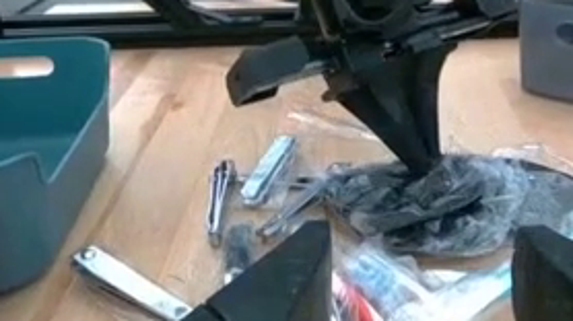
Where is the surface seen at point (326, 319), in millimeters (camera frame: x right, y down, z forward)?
(6, 23, 96)

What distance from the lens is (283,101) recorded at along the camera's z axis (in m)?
0.564

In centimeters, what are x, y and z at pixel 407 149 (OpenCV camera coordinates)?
(7.1, -0.7, 38.4)

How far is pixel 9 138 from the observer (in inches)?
20.07

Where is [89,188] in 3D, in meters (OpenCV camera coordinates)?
(-0.123, 0.017, 0.436)

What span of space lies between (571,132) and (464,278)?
0.698ft

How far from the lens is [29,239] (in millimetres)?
352

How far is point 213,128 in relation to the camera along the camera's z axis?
20.73 inches

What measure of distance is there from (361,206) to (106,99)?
0.190 meters

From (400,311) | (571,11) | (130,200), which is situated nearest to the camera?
(400,311)

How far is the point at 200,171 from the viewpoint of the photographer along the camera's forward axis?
46.4cm

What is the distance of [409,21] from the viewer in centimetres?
36.5

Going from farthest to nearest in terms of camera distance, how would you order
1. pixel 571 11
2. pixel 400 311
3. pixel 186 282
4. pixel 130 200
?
pixel 571 11, pixel 130 200, pixel 186 282, pixel 400 311

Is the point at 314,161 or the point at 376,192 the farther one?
the point at 314,161

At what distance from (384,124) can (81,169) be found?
0.600 feet

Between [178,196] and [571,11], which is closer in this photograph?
[178,196]

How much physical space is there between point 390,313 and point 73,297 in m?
0.164

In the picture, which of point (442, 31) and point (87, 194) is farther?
point (87, 194)

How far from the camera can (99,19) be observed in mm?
738

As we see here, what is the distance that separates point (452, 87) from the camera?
1.864 feet

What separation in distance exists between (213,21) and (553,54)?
345 mm

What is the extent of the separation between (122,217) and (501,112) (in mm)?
295

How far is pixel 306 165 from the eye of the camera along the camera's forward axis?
0.461 meters
